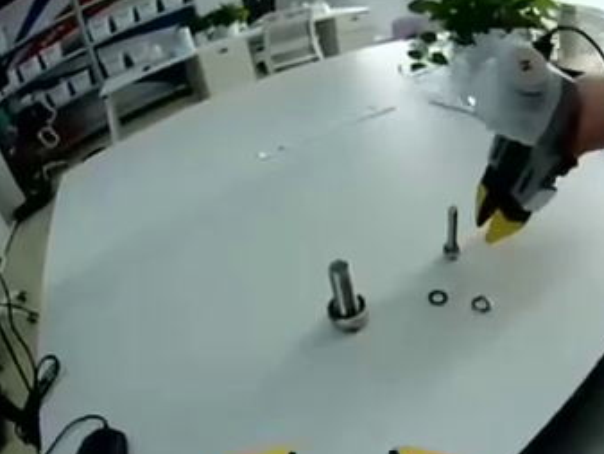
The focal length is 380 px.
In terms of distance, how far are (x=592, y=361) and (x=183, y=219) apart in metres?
0.556

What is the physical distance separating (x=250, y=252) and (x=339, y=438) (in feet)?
0.860

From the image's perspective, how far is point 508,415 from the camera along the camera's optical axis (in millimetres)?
233

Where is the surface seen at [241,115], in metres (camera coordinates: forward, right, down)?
(0.911, -0.153, -0.279)

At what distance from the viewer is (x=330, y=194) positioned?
0.527 meters

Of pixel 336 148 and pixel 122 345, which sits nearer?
pixel 122 345

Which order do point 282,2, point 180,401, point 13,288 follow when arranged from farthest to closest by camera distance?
1. point 282,2
2. point 13,288
3. point 180,401

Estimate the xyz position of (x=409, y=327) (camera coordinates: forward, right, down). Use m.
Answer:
(0.325, 0.097, 0.090)

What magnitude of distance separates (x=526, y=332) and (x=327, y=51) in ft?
11.886

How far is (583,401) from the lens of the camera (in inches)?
8.80

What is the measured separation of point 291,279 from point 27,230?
145.86 inches

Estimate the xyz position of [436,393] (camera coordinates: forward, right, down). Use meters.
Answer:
(0.266, 0.106, 0.130)

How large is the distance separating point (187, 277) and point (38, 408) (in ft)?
0.840

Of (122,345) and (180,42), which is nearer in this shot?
(122,345)

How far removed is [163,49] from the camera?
3.134m

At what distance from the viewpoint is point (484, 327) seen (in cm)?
30.3

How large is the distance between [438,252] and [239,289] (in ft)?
0.731

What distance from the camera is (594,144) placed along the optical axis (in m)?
0.236

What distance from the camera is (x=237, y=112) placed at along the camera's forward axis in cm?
94.4

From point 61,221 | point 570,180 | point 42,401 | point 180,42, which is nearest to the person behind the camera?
point 42,401

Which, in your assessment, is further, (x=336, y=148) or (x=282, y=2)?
(x=282, y=2)

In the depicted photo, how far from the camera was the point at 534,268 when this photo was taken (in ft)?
1.126

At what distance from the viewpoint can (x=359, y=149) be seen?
62.4 centimetres
